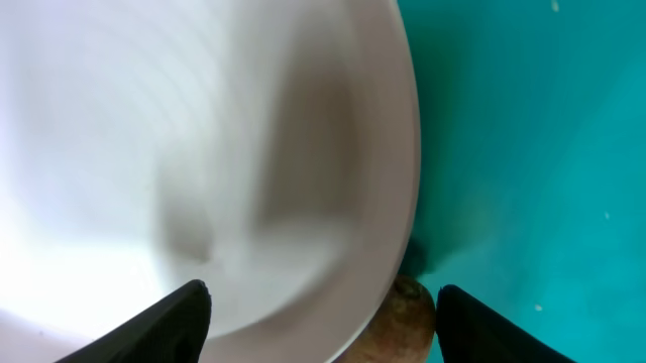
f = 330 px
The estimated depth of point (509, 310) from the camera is 11.2 centimeters.
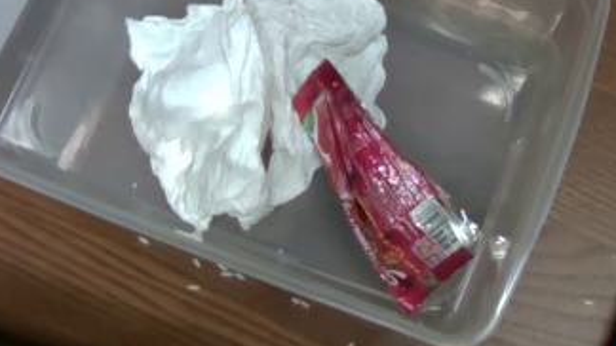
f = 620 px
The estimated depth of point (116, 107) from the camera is 40.3 centimeters.
